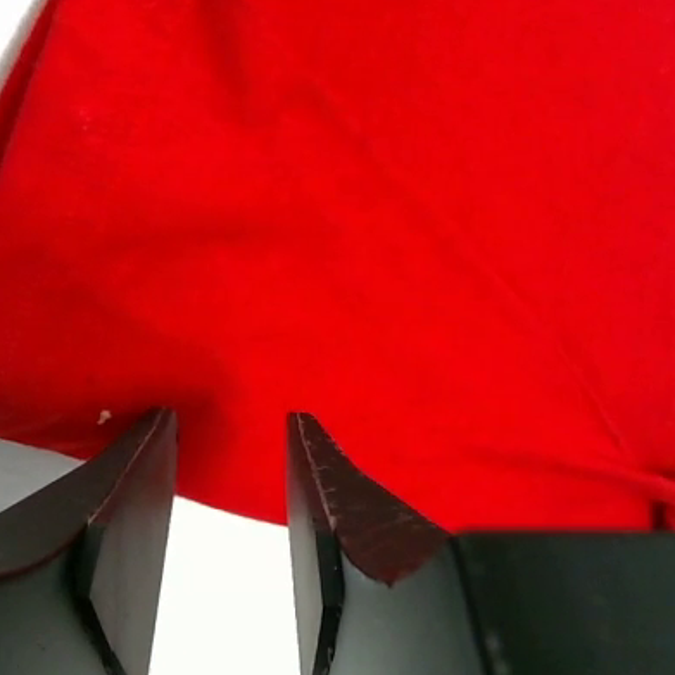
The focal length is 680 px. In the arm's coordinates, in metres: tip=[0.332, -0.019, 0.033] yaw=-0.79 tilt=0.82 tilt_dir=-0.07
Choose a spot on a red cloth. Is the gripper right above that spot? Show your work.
Red cloth: at (463, 195)
Where the gripper would land: (180, 396)
Offset right in the image ≈ 0.104 m
Offset up in the image ≈ 0.038 m
Image right, in the arm's axes = (cos(yaw), sin(yaw)) = (cos(-0.79), sin(-0.79)) = (0.704, -0.710)
Image up, in the arm's axes = (-sin(yaw), cos(yaw)) = (0.710, 0.704)
Move = offset right × image right + offset up × image up = 0.104 × (0.704, -0.710) + 0.038 × (0.710, 0.704) = (0.100, -0.047) m
Target = tip + move = (0.332, -0.019) + (0.100, -0.047) = (0.432, -0.066) m
Length of the move = √(0.100² + (-0.047)²) = 0.110 m
Lined up (within 0.02 m)? 0.110 ≥ 0.02, so no
